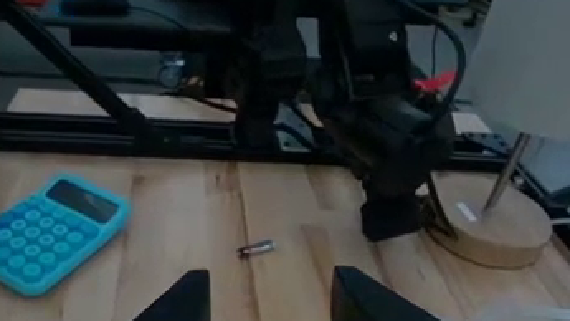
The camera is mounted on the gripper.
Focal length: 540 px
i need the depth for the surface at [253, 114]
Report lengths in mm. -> around 716 millimeters
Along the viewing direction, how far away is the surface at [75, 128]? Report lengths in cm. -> around 71.1 centimeters
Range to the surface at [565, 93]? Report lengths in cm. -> around 53.5 centimeters
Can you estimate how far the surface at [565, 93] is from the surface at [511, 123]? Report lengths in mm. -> around 52 millimeters
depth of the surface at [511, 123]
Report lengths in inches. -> around 22.2 inches
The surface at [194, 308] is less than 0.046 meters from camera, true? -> no
